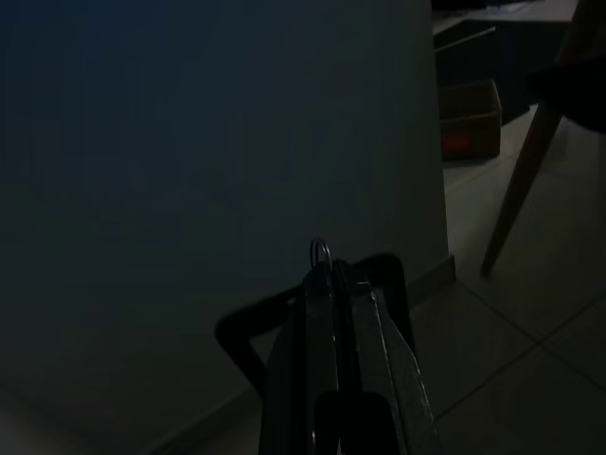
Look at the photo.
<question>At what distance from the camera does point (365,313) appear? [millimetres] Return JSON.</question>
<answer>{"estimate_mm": 81}</answer>
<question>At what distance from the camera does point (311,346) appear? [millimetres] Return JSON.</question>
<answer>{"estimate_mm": 76}</answer>
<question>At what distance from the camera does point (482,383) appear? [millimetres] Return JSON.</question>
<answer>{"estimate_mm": 861}</answer>
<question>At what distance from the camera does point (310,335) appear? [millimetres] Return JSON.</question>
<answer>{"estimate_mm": 78}</answer>
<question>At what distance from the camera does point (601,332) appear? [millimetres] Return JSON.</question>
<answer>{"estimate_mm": 874}</answer>
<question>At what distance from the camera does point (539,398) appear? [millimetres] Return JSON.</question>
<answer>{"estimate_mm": 818}</answer>
